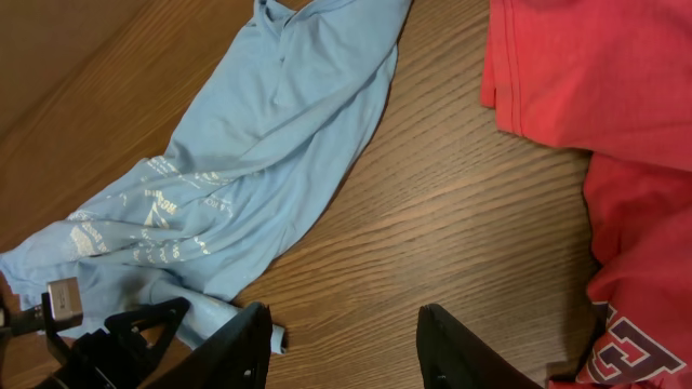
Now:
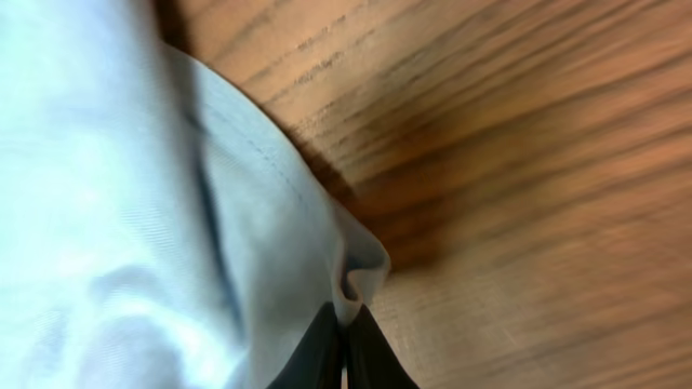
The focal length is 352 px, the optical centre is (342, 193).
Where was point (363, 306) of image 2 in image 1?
on the gripper
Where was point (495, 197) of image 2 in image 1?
[443, 216]
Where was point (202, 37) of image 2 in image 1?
[359, 164]
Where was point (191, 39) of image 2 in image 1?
[356, 164]
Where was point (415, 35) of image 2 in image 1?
[419, 167]
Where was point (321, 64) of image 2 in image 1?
[392, 173]
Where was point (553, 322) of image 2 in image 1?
[464, 261]
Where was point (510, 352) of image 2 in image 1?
[450, 272]
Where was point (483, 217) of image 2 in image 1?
[439, 222]
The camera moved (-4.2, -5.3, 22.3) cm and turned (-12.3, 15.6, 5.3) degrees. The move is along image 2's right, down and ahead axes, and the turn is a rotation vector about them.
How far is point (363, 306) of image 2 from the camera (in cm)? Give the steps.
Same point in image 1: it moves with the camera, so can't triangulate
Estimated depth: about 8.8 cm
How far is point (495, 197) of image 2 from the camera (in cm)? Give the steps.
Same point in image 1: (443, 216)
Lens distortion: small
Corrected for the turn = (443, 216) rotated by (12.3, -15.6, -5.3) degrees = (343, 135)
Disparity in x = 343 - 495 = -152 px
Pixels from centre = 343 - 342 = 1 px
Depth = (focal length * move right - pixels from centre * move ahead) / disparity = (352 * (-4.2) - 1 * 22.3) / (-152) = (-1478.4 - 22.3) / (-152) = -1500.7 / (-152) = 9.9 cm
